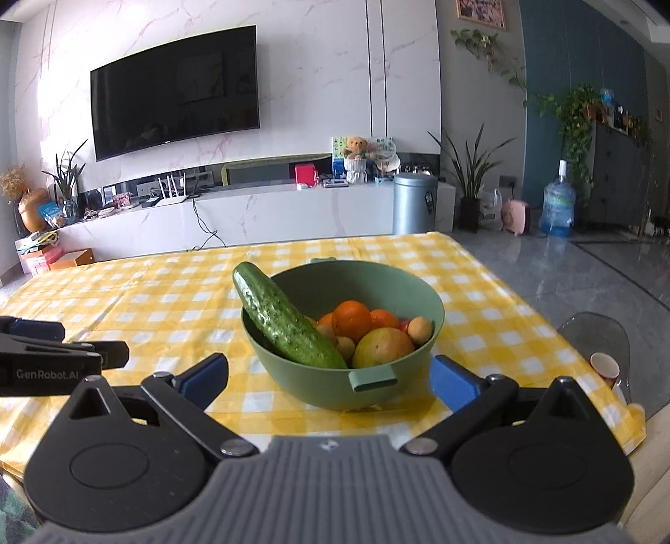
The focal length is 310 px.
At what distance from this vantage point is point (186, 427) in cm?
6.1

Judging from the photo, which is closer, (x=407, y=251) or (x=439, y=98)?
(x=407, y=251)

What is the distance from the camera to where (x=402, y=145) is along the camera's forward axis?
6.363 feet

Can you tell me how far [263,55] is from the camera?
5.163ft

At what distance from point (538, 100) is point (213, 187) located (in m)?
2.559

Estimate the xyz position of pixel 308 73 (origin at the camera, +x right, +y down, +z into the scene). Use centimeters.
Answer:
(-13.3, -132.4, 166.6)

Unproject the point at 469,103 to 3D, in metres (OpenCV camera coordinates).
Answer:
(0.995, -1.277, 1.819)

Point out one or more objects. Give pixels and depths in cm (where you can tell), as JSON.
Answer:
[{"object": "long cucumber", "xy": [285, 324], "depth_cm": 25.9}, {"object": "green bowl", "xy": [402, 301], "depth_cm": 36.3}, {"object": "TV cabinet", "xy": [251, 218], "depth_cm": 181.7}, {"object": "paper cup", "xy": [605, 368]}, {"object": "yellowish round fruit", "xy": [383, 346], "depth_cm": 27.7}, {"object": "metal bin", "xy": [415, 203], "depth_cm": 161.5}]

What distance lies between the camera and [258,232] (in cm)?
185.8

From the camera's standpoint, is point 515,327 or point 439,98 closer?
point 515,327

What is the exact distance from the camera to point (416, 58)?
1652 millimetres

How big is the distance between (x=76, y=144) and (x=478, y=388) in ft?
8.817

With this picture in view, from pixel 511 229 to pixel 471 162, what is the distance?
556 mm

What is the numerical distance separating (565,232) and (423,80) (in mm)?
1554

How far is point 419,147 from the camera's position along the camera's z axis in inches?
76.69

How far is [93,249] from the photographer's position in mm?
1765

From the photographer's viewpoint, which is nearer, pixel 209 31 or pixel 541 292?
pixel 541 292

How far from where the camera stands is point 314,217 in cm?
185.5
